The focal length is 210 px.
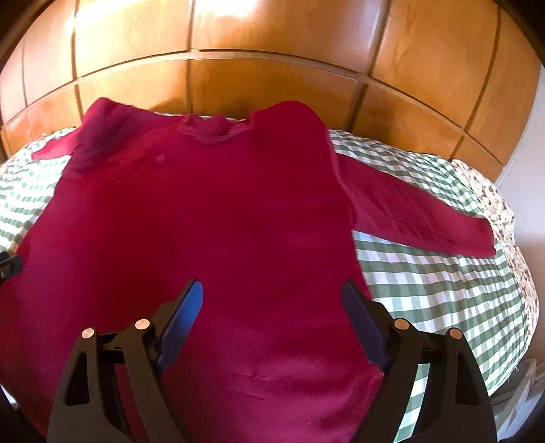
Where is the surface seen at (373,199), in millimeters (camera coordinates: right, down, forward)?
(133, -38, 252)

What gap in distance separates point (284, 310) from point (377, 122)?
48.6cm

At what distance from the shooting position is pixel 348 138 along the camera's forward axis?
36.9cm

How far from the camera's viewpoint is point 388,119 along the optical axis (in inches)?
16.02

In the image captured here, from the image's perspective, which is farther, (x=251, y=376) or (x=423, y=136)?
(x=423, y=136)

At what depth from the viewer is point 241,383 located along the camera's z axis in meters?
0.106

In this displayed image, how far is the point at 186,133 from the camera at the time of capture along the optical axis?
0.268 metres

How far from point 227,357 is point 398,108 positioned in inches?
22.23

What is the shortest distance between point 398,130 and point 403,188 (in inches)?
9.95

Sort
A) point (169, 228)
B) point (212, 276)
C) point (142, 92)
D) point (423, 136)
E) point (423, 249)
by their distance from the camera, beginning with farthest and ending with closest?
point (423, 136), point (142, 92), point (423, 249), point (169, 228), point (212, 276)

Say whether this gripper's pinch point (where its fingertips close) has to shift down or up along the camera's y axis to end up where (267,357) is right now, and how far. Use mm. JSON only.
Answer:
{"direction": "down", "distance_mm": 48}

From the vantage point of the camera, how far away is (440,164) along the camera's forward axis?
1.319ft

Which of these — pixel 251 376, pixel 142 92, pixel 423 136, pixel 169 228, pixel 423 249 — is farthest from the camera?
pixel 423 136

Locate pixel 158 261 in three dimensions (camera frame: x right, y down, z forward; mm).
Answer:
(-92, 27, 151)

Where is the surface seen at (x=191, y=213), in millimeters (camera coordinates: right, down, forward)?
(-75, -14, 185)

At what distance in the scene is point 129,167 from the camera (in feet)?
0.720

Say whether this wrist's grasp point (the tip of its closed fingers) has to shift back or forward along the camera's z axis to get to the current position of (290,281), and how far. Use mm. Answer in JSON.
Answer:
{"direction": "forward", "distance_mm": 27}

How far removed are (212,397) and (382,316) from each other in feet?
0.363

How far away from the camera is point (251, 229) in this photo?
18.2cm

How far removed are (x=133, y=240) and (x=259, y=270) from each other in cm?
11.6

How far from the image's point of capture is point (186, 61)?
311 millimetres

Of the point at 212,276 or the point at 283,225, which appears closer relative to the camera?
the point at 212,276

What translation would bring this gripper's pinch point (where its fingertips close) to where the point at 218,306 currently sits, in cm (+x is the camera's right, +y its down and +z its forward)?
(-3.9, 1.8, 0.8)

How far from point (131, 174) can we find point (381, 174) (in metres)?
0.361

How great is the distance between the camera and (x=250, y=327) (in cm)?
13.2

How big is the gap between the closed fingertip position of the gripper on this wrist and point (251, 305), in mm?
27

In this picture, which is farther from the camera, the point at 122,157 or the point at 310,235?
the point at 122,157
